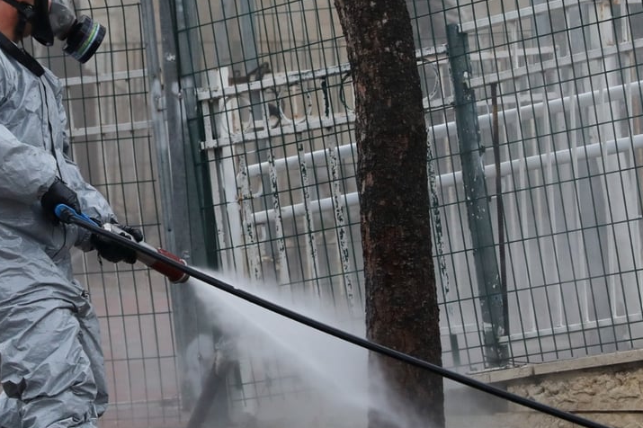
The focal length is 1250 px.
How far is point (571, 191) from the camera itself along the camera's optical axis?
17.6ft

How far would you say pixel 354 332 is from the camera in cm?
601

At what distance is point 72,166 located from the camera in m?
4.37

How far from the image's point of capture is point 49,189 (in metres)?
3.93

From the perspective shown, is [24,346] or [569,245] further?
[569,245]

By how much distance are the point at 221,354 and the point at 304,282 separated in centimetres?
69

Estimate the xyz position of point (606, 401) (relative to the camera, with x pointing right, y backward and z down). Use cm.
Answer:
(120, -517, 79)

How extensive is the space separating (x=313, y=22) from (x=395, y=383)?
6.99 ft

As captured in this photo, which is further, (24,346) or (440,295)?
(440,295)

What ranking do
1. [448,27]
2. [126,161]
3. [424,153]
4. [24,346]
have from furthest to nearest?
[126,161] > [448,27] > [424,153] > [24,346]

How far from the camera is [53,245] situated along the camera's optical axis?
13.6ft

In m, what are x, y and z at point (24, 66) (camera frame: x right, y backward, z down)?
(-0.98, -4.24, -0.49)

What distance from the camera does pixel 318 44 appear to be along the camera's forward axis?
599 cm

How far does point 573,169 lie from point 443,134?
0.69 meters

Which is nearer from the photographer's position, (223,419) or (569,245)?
(569,245)

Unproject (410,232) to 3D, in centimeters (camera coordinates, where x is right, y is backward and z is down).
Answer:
(33, -456, 7)

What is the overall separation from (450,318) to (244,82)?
5.40 ft

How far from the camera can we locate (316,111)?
614 cm

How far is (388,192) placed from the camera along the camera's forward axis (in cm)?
455

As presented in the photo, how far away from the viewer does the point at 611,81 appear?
523 centimetres

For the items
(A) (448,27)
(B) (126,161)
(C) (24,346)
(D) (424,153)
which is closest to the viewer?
(C) (24,346)

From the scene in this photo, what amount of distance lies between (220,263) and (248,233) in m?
0.25

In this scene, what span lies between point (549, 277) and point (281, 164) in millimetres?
1572
